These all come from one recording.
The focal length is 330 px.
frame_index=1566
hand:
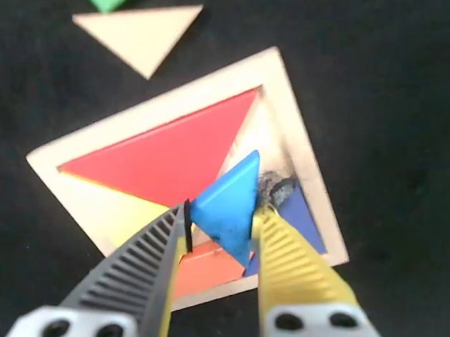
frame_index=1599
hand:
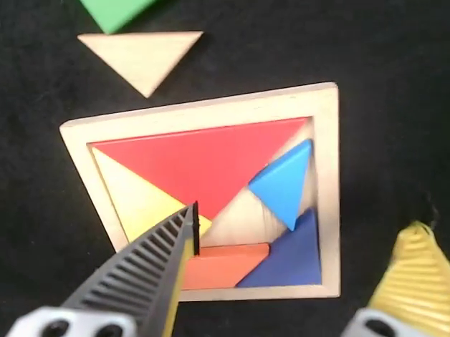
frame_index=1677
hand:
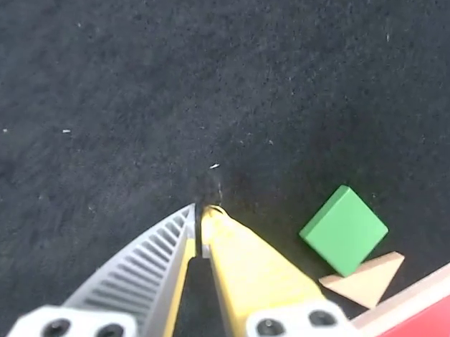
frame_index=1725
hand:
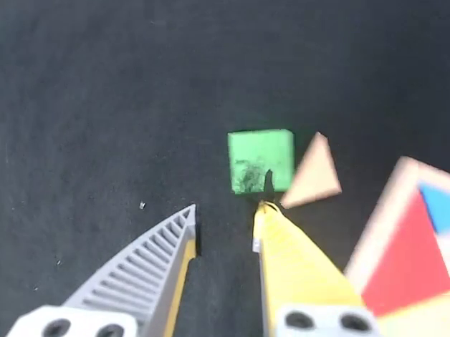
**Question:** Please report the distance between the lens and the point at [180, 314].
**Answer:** 0.207 meters

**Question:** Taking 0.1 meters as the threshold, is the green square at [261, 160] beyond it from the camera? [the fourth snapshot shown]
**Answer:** yes

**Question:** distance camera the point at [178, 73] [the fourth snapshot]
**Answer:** 0.193 meters

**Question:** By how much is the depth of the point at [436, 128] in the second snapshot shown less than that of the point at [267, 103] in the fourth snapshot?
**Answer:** 0.055 meters

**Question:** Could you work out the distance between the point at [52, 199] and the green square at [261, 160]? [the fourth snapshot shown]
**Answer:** 0.132 meters

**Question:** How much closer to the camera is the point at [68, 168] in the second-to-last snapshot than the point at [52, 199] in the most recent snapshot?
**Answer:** 0.059 meters

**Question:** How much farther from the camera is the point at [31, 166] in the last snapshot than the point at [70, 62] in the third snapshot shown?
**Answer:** 0.062 meters

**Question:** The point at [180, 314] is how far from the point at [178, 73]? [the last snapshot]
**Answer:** 0.149 meters

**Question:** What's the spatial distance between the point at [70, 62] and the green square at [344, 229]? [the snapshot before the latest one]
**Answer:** 0.151 meters

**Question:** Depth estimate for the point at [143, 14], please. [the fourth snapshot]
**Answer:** 0.191 meters

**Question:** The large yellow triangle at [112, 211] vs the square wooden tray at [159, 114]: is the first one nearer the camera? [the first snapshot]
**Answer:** no

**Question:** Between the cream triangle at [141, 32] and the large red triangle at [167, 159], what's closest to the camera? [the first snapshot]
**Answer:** the cream triangle

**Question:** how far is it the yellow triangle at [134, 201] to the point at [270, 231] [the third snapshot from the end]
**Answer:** 0.071 meters

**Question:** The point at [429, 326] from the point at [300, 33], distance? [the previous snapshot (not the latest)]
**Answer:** 0.183 meters

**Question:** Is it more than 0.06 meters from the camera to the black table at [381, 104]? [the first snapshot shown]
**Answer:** yes

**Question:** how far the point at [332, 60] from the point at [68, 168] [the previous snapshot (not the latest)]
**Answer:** 0.136 meters

